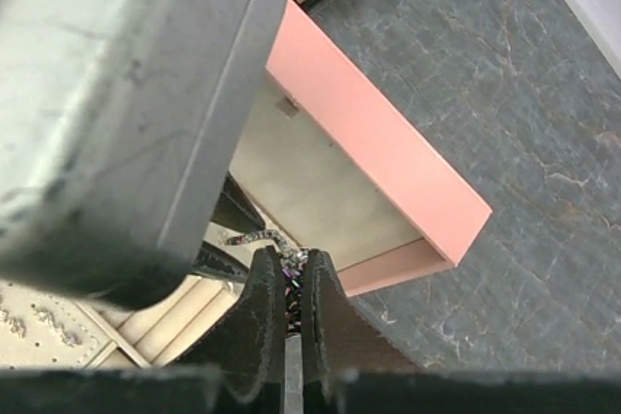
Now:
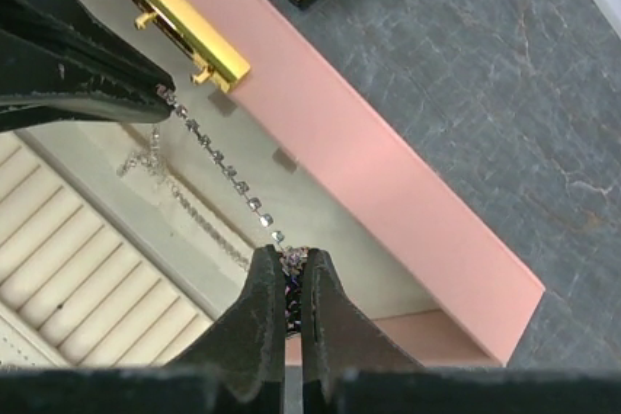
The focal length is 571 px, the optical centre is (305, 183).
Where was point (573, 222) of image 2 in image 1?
[552, 211]
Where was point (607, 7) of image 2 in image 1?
[584, 16]
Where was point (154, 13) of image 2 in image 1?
moved
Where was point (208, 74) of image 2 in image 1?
moved
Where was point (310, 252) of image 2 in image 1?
on the gripper
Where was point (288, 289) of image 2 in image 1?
on the gripper
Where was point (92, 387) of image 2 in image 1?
on the gripper
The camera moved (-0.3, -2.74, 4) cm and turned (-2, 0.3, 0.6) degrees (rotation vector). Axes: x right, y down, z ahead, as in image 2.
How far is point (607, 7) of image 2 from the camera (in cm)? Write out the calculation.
Match in image 1: (584, 16)
Lens distortion: small
Without the rotation = (584, 16) rotated by (2, -0.3, -0.6) degrees = (581, -8)
Parallax in x = 581 − 607 = -26 px
Pixels from centre = 581 − 305 = 276 px
Depth = (focal length × move right − pixels from centre × move ahead) ÷ parallax = (571 × (-0.3) − 276 × 4) ÷ (-26) = (-171.3 − 1104) ÷ (-26) = -1275.3 ÷ (-26) = 49.0 cm
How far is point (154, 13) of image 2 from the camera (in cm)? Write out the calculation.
Match in image 1: it moved, so can't triangulate
Depth by eye ≈ 13.0 cm
